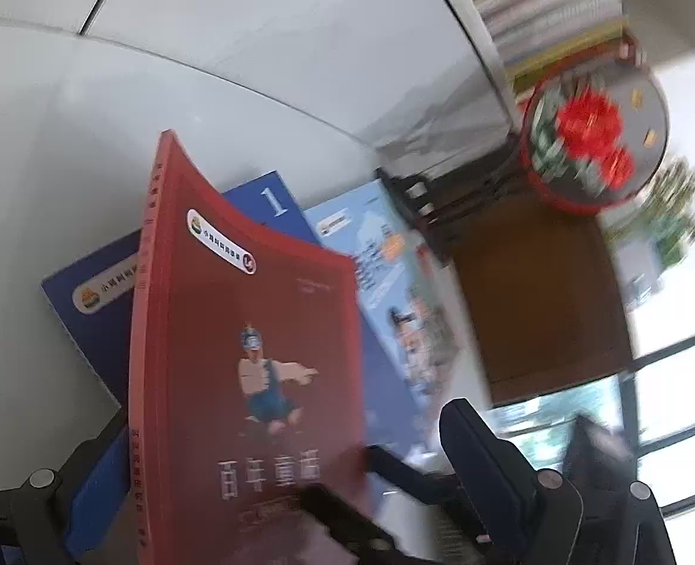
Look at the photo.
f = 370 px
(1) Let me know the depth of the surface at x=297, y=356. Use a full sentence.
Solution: The surface at x=297, y=356 appears at a camera distance of 17.8 centimetres.
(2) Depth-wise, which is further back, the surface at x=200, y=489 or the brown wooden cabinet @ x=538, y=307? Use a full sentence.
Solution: Of the surface at x=200, y=489 and the brown wooden cabinet @ x=538, y=307, the one farther from the camera is the brown wooden cabinet @ x=538, y=307.
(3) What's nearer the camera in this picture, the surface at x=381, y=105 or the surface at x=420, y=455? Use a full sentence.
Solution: The nearer to the camera, of the surface at x=381, y=105 and the surface at x=420, y=455, is the surface at x=420, y=455.
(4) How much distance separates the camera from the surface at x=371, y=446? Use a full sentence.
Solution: The surface at x=371, y=446 lies at roughly 21.1 centimetres from the camera.
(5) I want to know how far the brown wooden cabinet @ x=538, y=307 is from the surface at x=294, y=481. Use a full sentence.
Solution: The brown wooden cabinet @ x=538, y=307 and the surface at x=294, y=481 are 44.9 centimetres apart.
